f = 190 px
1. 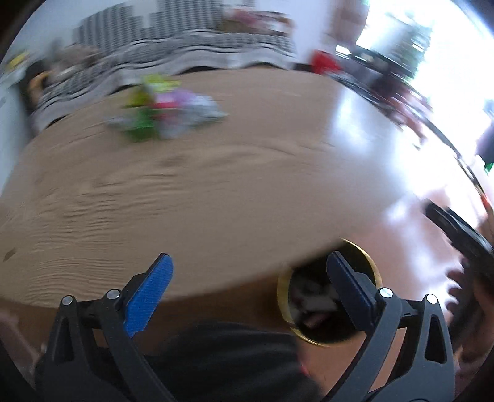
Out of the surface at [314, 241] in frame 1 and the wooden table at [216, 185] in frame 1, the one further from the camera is the wooden table at [216, 185] in frame 1.
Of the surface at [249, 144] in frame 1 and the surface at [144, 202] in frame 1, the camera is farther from the surface at [249, 144] in frame 1.
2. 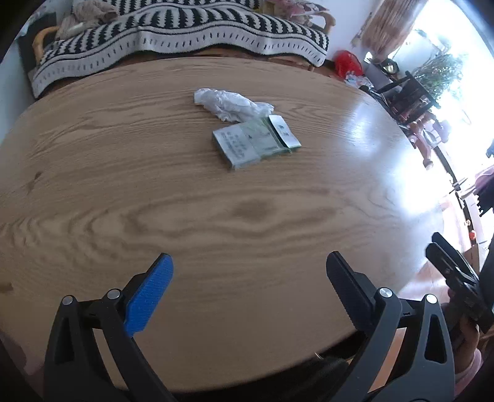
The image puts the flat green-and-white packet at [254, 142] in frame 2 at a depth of 8.8 in.
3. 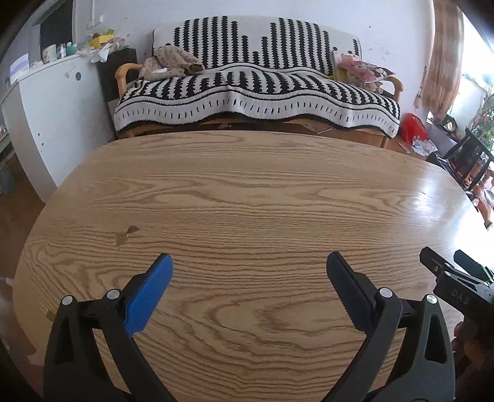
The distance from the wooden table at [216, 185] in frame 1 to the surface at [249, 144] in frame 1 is 3.6 in.
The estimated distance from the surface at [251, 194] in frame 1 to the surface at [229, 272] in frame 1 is 3.7 in.
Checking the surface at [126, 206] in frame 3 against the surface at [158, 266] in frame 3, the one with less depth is the surface at [158, 266] in frame 3.
